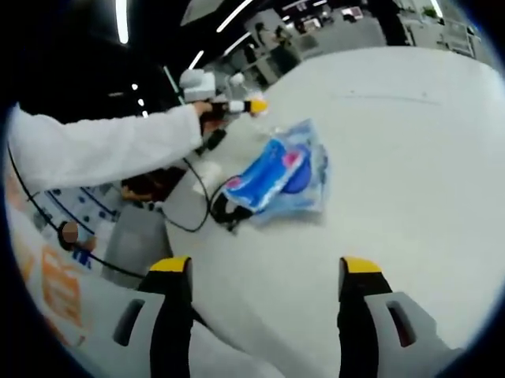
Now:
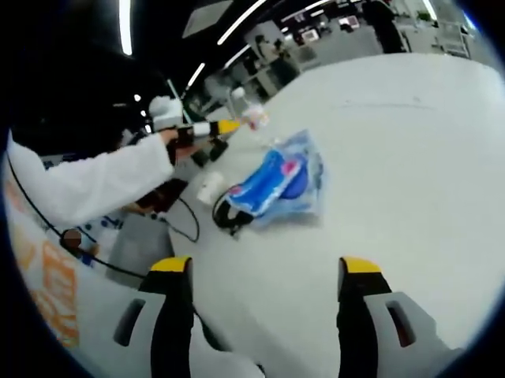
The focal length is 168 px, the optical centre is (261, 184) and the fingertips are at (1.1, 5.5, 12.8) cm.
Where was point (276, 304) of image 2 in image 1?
[278, 306]
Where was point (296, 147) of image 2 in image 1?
[298, 137]
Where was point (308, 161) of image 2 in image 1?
[312, 152]
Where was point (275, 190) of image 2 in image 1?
[276, 184]
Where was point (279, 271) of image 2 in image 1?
[281, 271]
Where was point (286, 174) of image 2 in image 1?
[287, 166]
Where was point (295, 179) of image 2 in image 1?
[297, 172]
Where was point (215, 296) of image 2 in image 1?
[216, 294]
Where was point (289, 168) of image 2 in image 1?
[291, 160]
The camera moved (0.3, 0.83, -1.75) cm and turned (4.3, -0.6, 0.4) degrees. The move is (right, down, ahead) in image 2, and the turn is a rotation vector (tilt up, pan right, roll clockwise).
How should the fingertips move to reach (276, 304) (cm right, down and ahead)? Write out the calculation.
Same point in image 1: (278, 306)
Lens distortion: too large to triangulate
Estimated depth ≈ 16.9 cm
Right of the camera ≈ 1.9 cm
Down from the camera ≈ 14.9 cm
From the fingertips = (right, down, depth) - fingertips = (1.9, 14.9, 16.9) - (1.1, 5.5, 12.8) = (0.8, 9.4, 4.1) cm
Between the fingers? no
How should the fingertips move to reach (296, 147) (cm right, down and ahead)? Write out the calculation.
Same point in image 1: (298, 137)
Lens distortion: small
Without the rotation = (298, 137) rotated by (-4.3, 0.6, -0.4) degrees = (299, 150)
Shift in x = 299 - 296 = 3 px, too small to triangulate
Estimated depth ≈ 34.4 cm
Right of the camera ≈ 7.4 cm
Down from the camera ≈ -7.9 cm
From the fingertips = (right, down, depth) - fingertips = (7.4, -7.9, 34.4) - (1.1, 5.5, 12.8) = (6.3, -13.4, 21.6) cm
Between the fingers? no
